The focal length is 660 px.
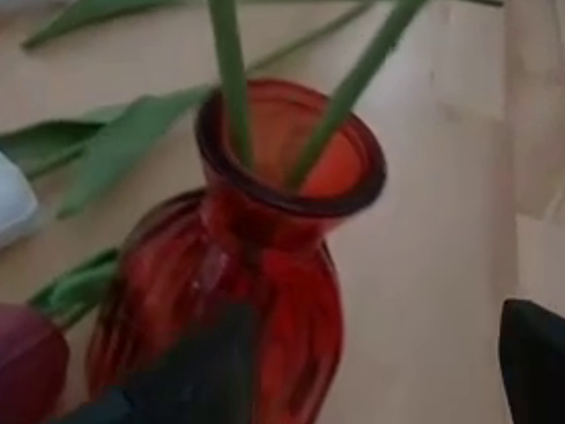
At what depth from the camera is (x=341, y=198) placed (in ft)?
0.390

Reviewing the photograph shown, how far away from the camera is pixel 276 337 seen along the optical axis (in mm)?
148

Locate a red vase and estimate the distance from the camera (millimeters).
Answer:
(249,274), 139 millimeters

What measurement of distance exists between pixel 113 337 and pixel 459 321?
0.474 ft

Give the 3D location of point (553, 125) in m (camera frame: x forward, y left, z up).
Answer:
(0.390, -0.164, 0.052)

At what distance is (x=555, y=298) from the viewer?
0.281 m

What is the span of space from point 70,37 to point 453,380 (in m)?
0.230

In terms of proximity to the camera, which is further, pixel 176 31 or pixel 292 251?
pixel 176 31

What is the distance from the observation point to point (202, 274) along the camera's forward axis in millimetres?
140

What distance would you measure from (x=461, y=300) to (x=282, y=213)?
0.557 feet

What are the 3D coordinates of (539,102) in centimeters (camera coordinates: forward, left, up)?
(40.3, -16.1, 6.8)

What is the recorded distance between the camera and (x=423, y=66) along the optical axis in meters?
0.393

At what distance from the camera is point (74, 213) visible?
244 mm

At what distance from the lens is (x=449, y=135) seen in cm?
34.8

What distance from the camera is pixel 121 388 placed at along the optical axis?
7.4 centimetres

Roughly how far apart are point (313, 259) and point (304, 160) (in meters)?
0.027

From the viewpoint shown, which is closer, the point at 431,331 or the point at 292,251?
the point at 292,251
